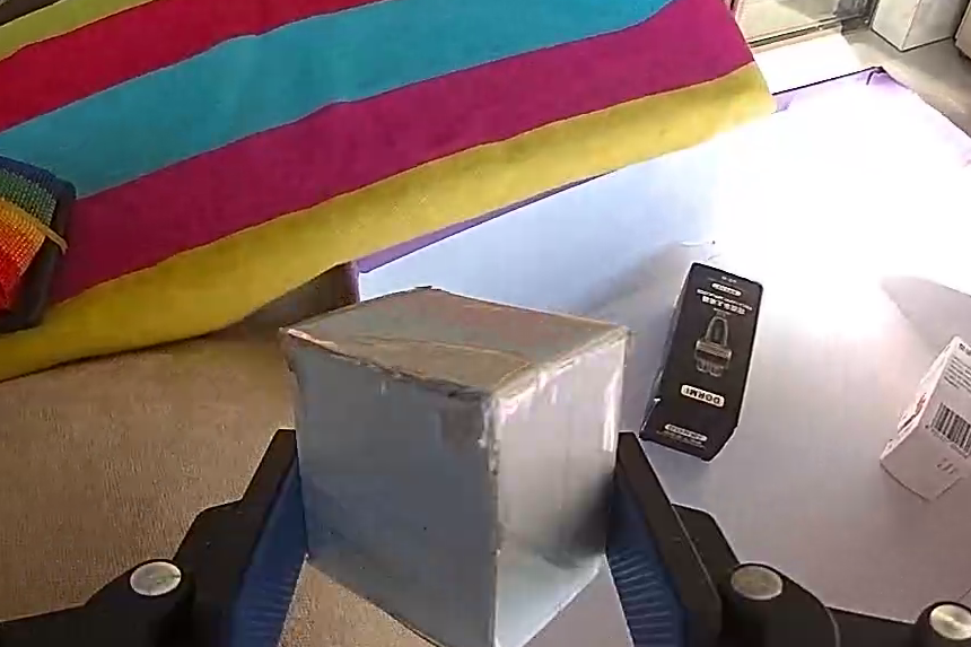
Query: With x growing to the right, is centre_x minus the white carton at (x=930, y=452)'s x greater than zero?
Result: no
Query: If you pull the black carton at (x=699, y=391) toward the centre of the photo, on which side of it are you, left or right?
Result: left
